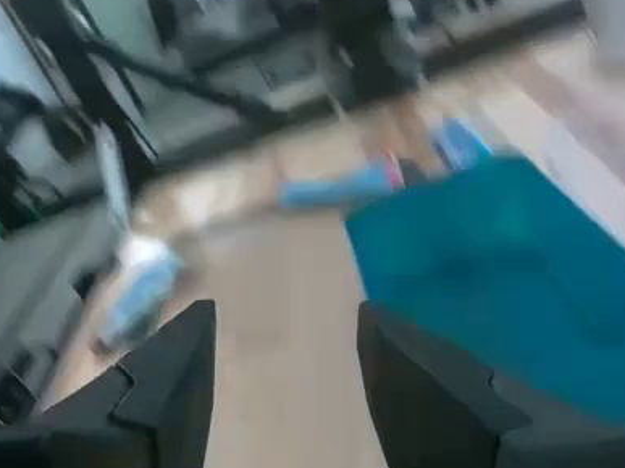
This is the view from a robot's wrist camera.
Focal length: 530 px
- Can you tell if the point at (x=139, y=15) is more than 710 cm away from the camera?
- No
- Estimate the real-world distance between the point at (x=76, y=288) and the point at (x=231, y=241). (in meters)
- Around 0.204 m.
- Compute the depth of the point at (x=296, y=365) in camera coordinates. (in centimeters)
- Around 37.8 cm.
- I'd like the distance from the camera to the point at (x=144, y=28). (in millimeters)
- Its depth is about 3436 mm.
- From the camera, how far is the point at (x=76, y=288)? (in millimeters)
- I'd say 588 mm.
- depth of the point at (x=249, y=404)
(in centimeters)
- Somewhere near 36.2 cm.
